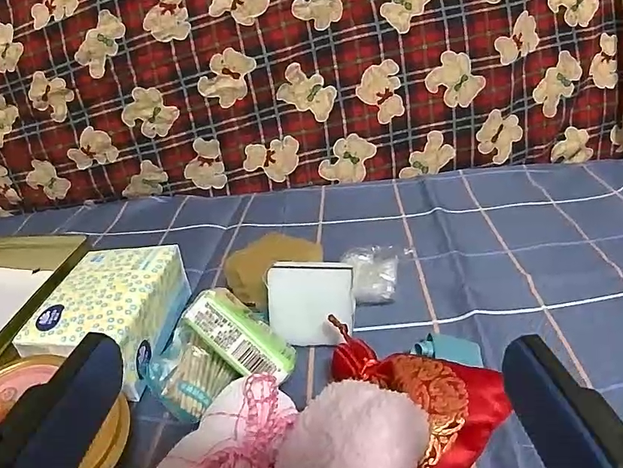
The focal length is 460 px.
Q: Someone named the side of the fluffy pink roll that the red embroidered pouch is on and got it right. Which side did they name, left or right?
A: Right.
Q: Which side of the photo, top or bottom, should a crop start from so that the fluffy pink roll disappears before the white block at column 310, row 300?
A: Bottom.
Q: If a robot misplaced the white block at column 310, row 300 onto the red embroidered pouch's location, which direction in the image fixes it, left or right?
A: Left.
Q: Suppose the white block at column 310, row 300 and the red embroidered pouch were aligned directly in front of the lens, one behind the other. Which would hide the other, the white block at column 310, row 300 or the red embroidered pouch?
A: The red embroidered pouch.
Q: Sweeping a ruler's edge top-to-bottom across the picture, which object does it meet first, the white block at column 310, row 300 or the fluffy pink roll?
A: The white block.
